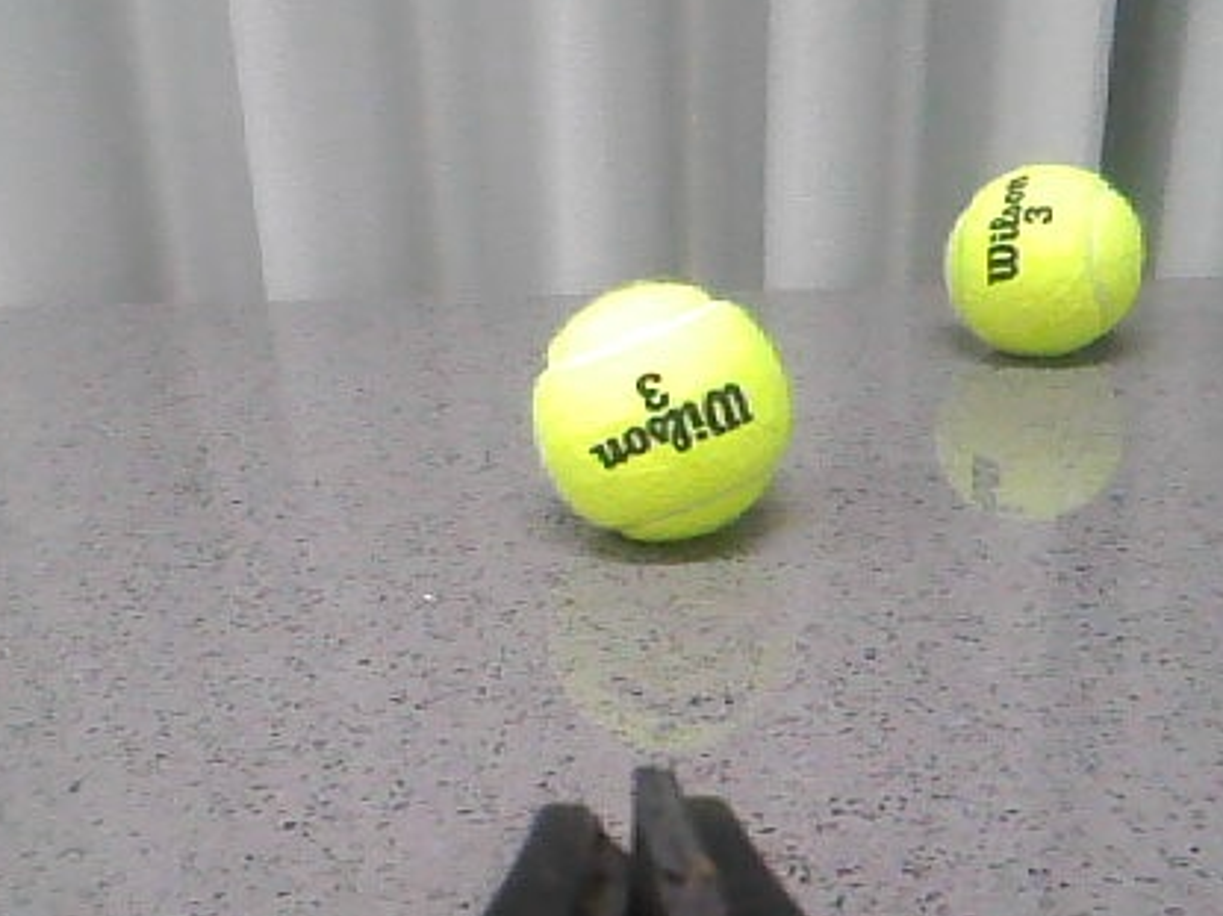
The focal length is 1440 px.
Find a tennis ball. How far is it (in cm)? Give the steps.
Pixel: (664, 396)
Opposite edges: (534, 412), (791, 412)
Size in pixels = 791 - 534 = 257 px
True size ≈ 6.5 cm
Distance from the camera = focal length · true size / size in pixels = 1440 · 6.5 / 257 = 36.4 cm
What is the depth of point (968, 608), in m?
0.340
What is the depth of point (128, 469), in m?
0.456
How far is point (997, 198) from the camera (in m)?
0.506
